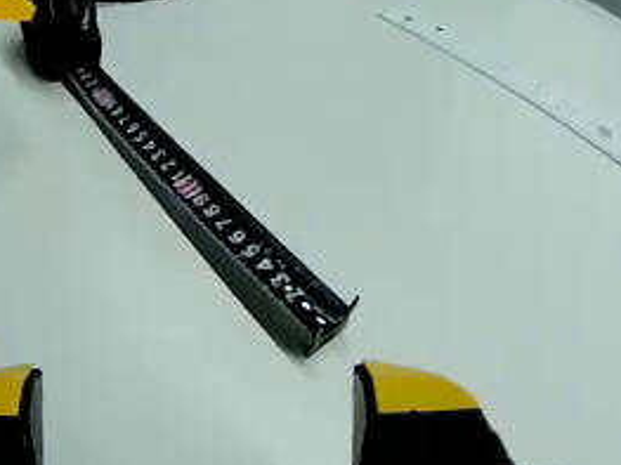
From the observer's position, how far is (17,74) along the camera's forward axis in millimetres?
295

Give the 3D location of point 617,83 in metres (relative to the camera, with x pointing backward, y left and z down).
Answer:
(-0.500, -0.378, -0.150)

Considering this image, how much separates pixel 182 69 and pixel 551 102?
32.7cm

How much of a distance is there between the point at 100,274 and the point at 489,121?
0.300 meters

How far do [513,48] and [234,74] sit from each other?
0.328 meters

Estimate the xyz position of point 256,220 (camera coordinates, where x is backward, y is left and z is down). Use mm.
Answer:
(-229, 25, -5)

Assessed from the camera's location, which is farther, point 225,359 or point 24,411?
point 225,359

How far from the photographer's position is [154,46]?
353mm

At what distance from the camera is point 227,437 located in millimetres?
171

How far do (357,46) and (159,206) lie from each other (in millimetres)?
256

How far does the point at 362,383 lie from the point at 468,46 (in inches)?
17.68

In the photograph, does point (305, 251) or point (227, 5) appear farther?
point (227, 5)

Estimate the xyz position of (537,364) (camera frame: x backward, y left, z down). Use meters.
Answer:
(-0.219, -0.111, 0.067)

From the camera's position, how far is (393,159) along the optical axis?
30.6 centimetres

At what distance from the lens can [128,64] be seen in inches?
12.87

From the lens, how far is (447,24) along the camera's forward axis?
1.635 ft

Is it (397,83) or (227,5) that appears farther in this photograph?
(227,5)

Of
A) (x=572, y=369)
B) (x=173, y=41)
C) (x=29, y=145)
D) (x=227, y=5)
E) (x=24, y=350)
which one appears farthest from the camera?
(x=227, y=5)

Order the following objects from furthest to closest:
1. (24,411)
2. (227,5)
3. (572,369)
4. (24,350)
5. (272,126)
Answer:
(227,5), (272,126), (572,369), (24,350), (24,411)

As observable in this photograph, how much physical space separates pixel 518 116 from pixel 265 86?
0.688 feet

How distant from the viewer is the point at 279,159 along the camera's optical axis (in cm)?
28.5

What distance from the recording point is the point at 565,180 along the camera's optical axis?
33.1cm

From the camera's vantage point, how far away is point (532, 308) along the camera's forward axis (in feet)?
0.796
